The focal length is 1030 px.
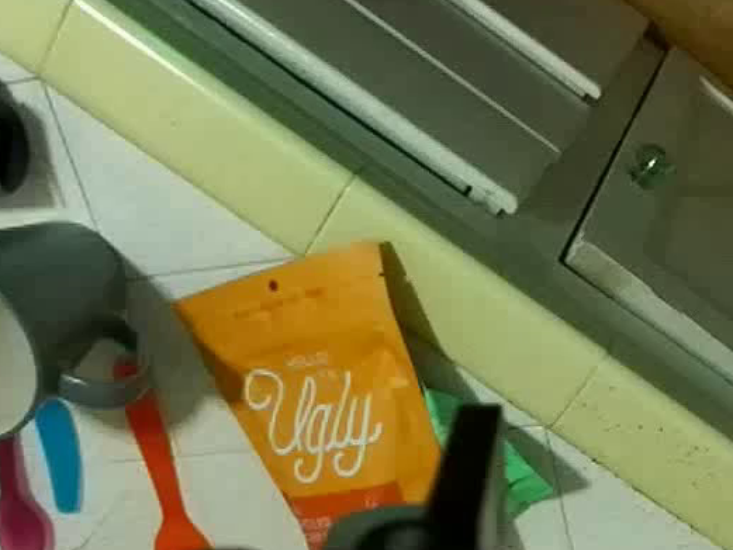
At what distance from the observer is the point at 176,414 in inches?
24.33

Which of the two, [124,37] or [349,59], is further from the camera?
[349,59]

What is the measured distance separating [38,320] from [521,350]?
225 mm

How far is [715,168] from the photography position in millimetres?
969

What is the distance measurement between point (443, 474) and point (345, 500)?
42.1cm

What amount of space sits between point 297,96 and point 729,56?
93.7 cm

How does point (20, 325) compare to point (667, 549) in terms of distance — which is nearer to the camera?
point (20, 325)

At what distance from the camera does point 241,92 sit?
1.772ft

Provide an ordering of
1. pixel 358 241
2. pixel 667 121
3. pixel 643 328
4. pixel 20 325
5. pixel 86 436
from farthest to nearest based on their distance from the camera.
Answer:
pixel 667 121, pixel 86 436, pixel 643 328, pixel 358 241, pixel 20 325

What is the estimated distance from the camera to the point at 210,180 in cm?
55.1

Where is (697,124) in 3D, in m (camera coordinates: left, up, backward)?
(-0.356, 0.166, -1.086)

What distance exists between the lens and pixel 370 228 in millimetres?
529

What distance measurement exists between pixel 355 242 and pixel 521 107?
0.290 meters

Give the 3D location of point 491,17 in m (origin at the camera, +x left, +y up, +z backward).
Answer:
(-0.108, 0.221, -0.898)

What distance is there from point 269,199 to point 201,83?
0.063 m

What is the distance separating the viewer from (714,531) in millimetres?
532

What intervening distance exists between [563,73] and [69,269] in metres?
0.493

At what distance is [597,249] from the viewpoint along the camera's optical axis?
0.617 meters

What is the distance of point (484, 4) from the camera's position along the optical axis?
0.900 meters

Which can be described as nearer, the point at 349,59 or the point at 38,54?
the point at 38,54

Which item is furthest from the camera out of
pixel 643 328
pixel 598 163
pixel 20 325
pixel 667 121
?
pixel 667 121

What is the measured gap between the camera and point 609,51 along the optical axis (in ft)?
3.436

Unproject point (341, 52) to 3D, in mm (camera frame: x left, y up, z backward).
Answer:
(13, 135, -656)
